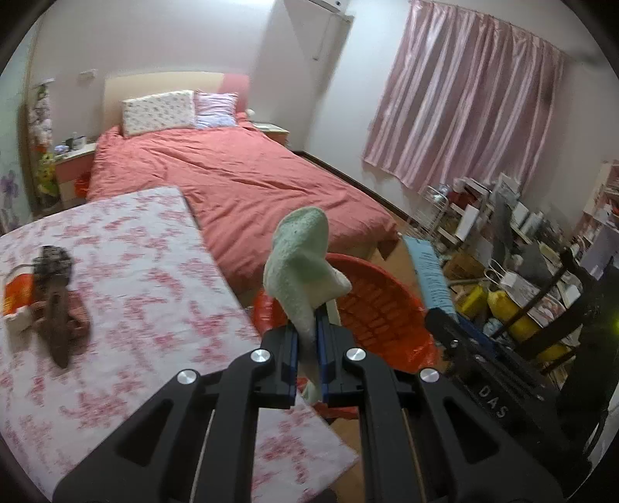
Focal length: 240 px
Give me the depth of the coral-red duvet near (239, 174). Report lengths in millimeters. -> about 1208 mm
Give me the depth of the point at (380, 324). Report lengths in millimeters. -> about 443 mm
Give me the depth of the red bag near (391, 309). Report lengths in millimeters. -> about 420 mm
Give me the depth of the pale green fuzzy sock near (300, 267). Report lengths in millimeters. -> about 113 mm
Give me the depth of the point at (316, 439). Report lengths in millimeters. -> about 180 mm
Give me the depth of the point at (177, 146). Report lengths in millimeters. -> about 1345 mm
